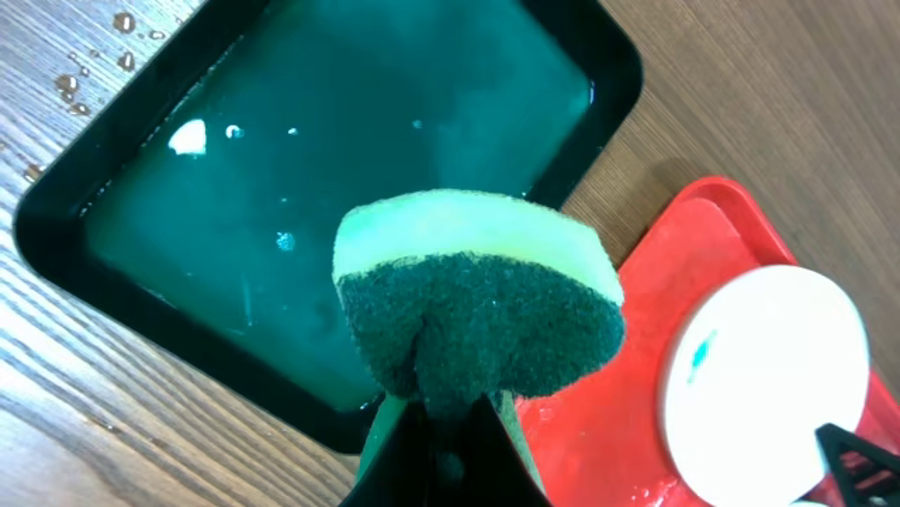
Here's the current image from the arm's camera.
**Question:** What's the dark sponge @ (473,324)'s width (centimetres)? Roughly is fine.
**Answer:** That'd be about 4 centimetres.

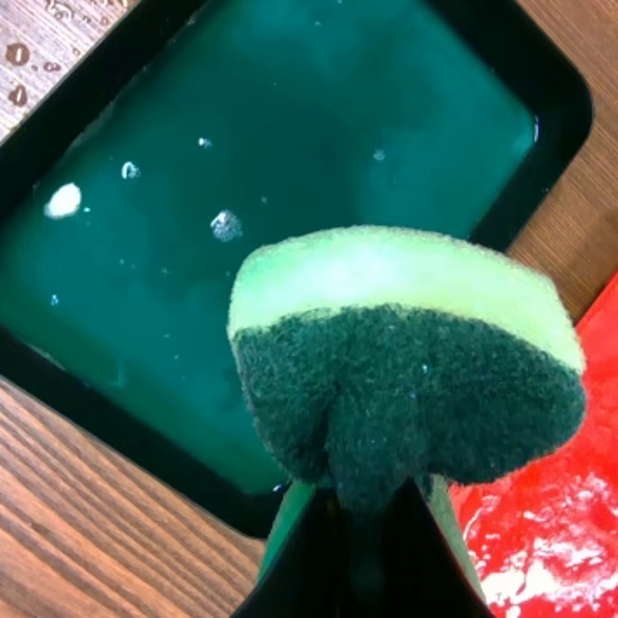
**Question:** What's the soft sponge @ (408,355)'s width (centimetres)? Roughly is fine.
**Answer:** That'd be about 5 centimetres.

